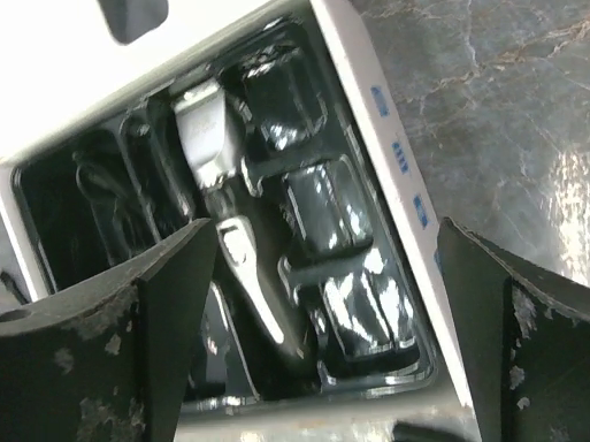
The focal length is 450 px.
1. To get the black tray near (53, 200) out of the picture by the longest sideways route, do I slide it right or left?
Right
2. If this photo were printed and then turned round through a full circle, which side would the black tray near (53, 200) be on, left or right?
Left
